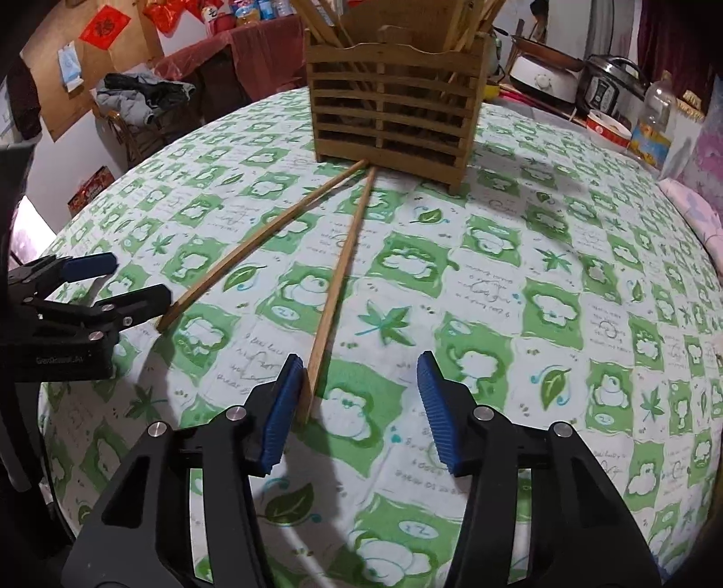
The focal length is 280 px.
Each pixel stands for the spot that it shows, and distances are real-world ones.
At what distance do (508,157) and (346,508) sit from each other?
347 millimetres

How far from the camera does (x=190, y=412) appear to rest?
106 mm

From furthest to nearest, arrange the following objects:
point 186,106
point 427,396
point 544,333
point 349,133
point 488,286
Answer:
point 186,106 > point 349,133 > point 488,286 > point 544,333 > point 427,396

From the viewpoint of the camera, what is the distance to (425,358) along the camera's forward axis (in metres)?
0.11

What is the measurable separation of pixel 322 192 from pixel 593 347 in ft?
0.71

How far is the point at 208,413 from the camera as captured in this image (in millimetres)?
107

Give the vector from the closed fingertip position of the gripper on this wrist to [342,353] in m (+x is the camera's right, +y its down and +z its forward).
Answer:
(-0.010, -0.006, 0.000)

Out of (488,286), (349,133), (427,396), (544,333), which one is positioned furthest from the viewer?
(349,133)

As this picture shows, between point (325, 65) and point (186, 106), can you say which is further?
point (186, 106)

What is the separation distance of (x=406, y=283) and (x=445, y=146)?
119mm

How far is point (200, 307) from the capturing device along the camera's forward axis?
0.14 meters

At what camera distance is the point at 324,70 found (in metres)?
0.18

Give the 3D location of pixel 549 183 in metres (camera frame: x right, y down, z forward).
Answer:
(0.200, -0.112, 0.232)

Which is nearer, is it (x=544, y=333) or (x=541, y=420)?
(x=541, y=420)

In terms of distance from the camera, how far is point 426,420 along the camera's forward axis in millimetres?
107

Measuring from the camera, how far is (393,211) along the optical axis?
7.68 inches

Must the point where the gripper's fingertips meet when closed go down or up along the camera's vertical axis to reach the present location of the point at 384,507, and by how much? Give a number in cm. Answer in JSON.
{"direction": "down", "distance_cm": 4.9}

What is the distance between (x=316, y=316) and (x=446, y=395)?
0.08 metres

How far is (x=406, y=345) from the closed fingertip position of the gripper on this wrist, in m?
0.02

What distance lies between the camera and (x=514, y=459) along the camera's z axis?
0.05 metres

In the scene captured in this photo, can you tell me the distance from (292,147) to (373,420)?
27.9 cm

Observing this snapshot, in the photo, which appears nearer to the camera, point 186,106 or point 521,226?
point 521,226

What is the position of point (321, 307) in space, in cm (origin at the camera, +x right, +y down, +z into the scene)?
(-2.2, 1.0, 14.5)

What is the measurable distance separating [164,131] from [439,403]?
87.07 inches

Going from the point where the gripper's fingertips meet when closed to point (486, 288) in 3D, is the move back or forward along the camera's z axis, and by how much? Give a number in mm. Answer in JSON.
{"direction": "forward", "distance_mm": 21}

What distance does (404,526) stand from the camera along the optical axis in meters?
0.08

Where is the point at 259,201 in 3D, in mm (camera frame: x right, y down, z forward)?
(-84, -71, 208)
